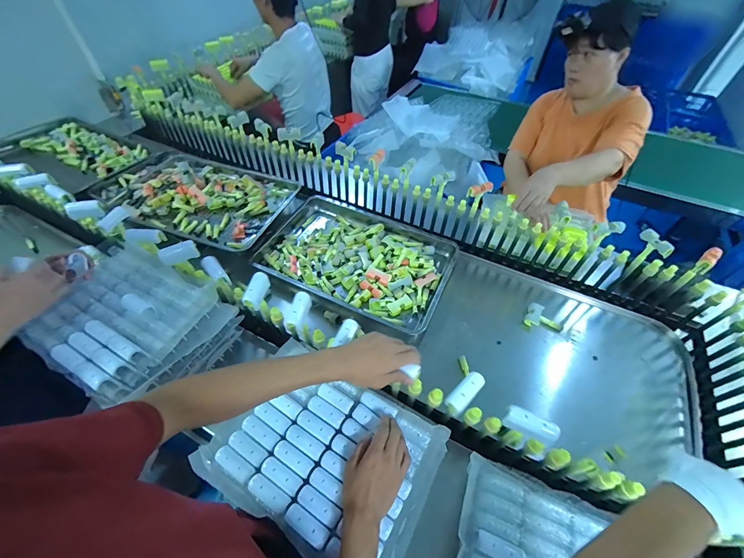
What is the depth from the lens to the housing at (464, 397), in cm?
54.8
